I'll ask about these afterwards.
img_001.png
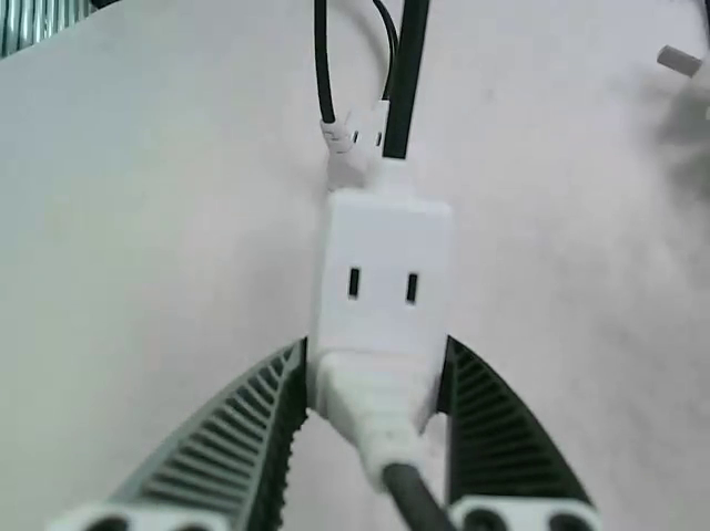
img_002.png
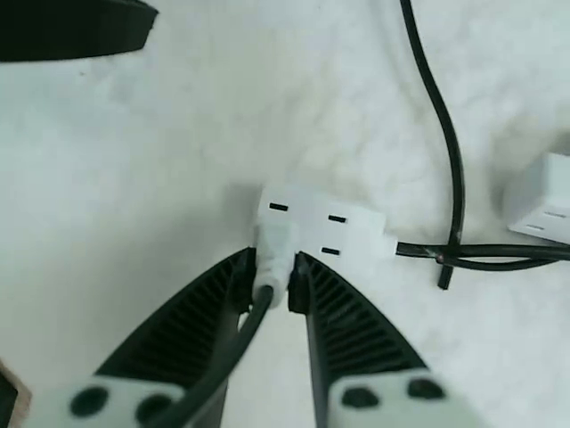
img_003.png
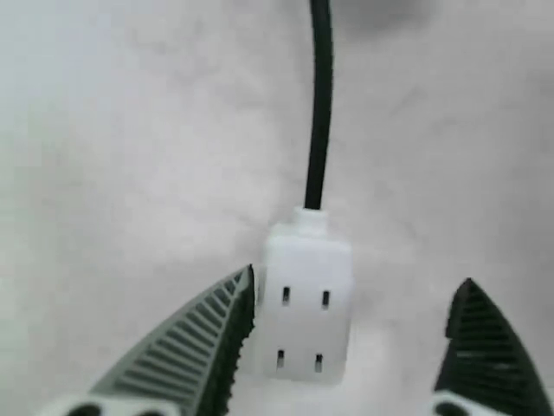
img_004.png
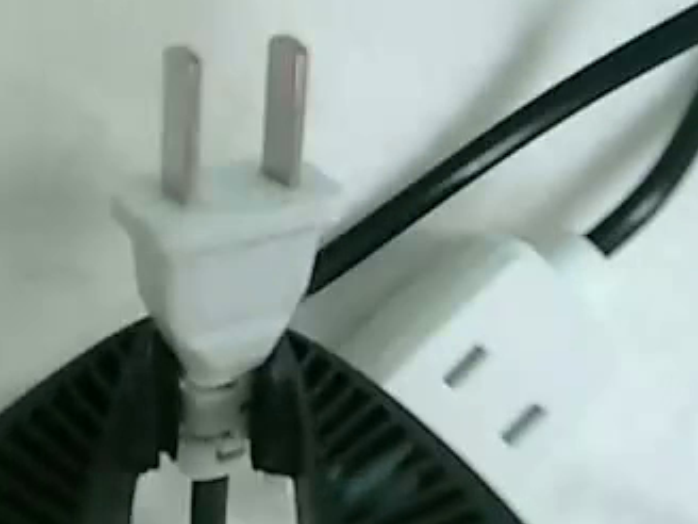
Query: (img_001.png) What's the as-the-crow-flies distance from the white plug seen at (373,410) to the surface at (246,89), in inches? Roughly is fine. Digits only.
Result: 10
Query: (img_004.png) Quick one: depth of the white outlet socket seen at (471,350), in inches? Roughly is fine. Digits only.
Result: 5
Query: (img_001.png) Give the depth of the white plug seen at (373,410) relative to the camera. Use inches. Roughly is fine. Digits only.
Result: 4
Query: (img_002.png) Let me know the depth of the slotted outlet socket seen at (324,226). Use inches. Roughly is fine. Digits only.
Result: 6
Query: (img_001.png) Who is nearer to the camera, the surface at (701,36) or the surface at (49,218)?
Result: surface at (701,36)
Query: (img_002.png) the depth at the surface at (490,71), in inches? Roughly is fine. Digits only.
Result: 7
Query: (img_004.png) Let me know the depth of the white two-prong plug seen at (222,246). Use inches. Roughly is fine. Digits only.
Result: 4
